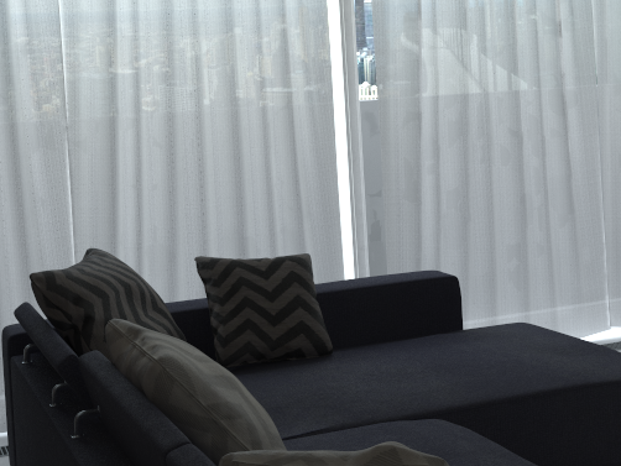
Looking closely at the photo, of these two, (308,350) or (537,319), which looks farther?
(537,319)

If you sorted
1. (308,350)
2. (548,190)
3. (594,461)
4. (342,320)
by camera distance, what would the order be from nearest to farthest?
(594,461), (308,350), (342,320), (548,190)

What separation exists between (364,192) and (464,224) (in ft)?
1.49

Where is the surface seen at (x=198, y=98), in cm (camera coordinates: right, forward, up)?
(-44, 429, 53)

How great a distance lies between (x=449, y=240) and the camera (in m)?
4.77

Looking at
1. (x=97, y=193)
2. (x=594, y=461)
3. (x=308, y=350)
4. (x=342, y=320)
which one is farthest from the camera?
(x=97, y=193)

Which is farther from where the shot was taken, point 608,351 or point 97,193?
point 97,193

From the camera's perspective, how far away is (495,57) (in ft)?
15.7

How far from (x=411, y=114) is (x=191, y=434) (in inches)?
101

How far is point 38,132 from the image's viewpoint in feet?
13.4

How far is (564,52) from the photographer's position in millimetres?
4906

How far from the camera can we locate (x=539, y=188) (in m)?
4.90

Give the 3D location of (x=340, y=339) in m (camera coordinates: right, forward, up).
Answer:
(0.11, 3.92, -0.37)

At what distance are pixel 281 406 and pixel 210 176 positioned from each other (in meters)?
1.46

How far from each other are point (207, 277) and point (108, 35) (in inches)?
41.9

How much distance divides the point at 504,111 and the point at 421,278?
3.70 feet

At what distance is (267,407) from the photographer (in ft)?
10.3

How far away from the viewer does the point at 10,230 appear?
409 cm

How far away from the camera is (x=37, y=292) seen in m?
3.07

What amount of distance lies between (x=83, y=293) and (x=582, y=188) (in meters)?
2.68

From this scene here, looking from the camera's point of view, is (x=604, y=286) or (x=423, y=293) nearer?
(x=423, y=293)

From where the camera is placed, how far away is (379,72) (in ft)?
14.9

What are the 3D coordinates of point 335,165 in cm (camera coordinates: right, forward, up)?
(11, 456, 28)
